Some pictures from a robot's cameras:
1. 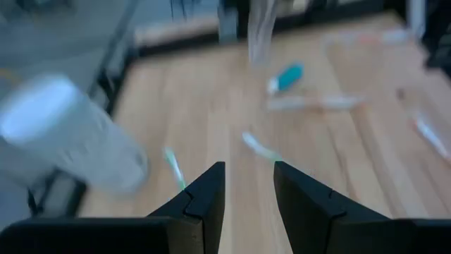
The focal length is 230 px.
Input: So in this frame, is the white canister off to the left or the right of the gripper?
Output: Left
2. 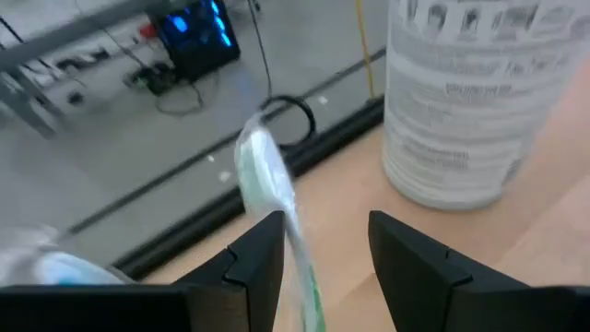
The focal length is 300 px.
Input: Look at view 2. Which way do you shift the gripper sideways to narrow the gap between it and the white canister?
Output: Right
